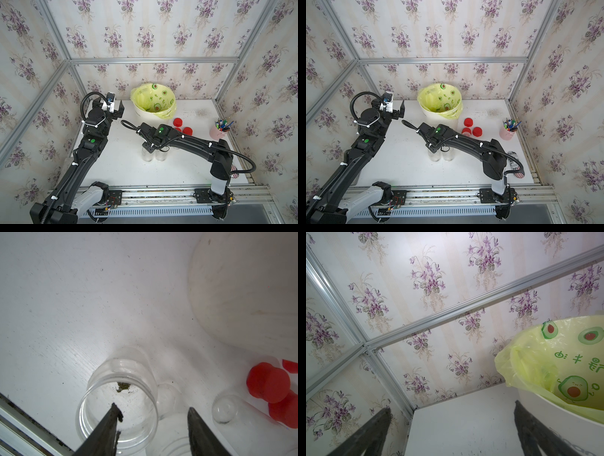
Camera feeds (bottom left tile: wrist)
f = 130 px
how far ahead of the gripper tips is the red caps located at (268, 382) along its axis 11.6 centimetres in the pointing direction.
For alignment with the red caps located at (268, 382), would you move the gripper left or right? Should be right.
